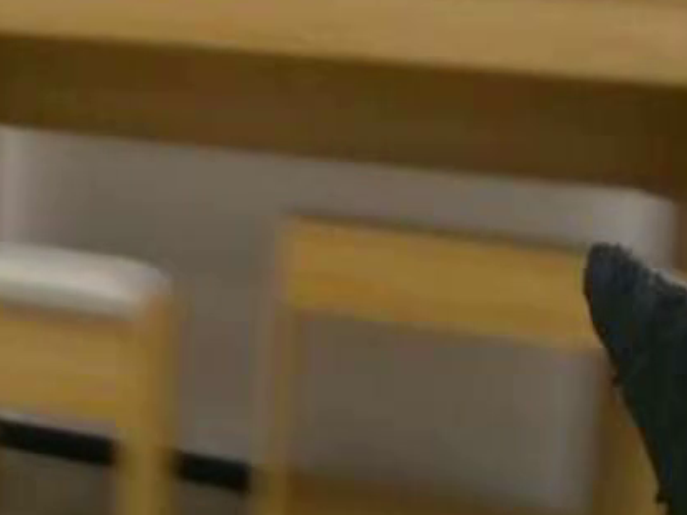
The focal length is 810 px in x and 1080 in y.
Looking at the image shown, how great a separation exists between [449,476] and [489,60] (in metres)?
0.779

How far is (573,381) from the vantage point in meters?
1.697

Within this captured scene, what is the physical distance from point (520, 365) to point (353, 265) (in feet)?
1.943

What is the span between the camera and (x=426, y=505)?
62.77 inches

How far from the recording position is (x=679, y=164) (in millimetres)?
1475

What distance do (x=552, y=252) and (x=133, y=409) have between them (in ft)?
2.068

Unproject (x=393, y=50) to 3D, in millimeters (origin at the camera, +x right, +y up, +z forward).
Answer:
(65, 221, 1185)

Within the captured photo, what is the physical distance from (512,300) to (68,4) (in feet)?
2.482

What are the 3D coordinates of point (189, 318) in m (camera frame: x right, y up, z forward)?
(-0.346, -0.102, 1.777)

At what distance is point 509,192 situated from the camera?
1706 millimetres

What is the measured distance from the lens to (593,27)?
1165 mm

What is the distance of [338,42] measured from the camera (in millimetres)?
1190

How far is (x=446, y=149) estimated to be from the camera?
61.09 inches

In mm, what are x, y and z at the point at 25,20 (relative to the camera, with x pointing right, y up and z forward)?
(-509, 288, 1236)

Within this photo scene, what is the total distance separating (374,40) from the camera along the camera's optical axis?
118.7 centimetres

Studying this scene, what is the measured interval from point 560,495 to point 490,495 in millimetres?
133

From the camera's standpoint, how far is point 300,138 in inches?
62.78
